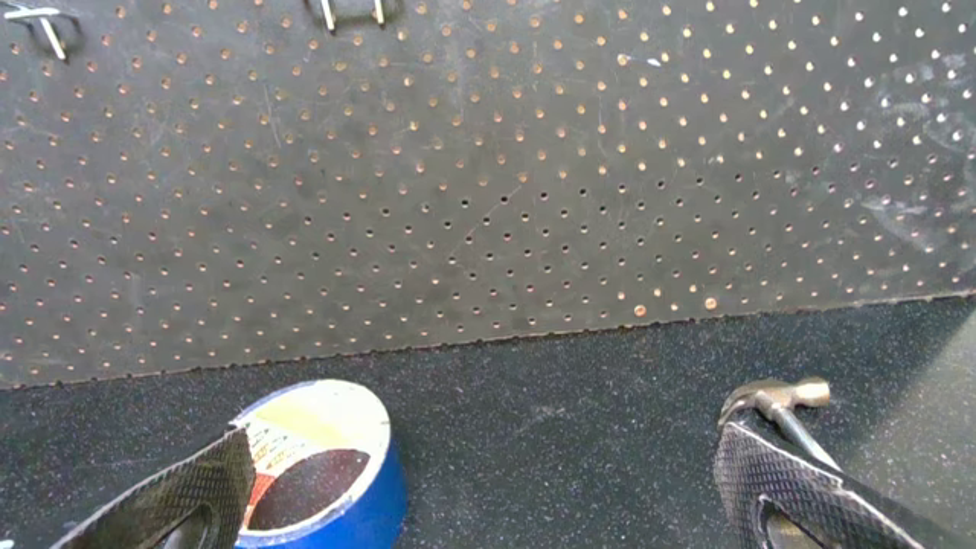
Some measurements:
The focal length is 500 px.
Relative to my fingers, the small hammer is on my right.
Aiming the tool tip at the blue tape roll without moving forward requires 53 mm to the left and 114 mm down.
Seen from the camera, the blue tape roll lies at a depth of 207 mm.
Relative to the camera, the small hammer sits at a depth of 271 mm.
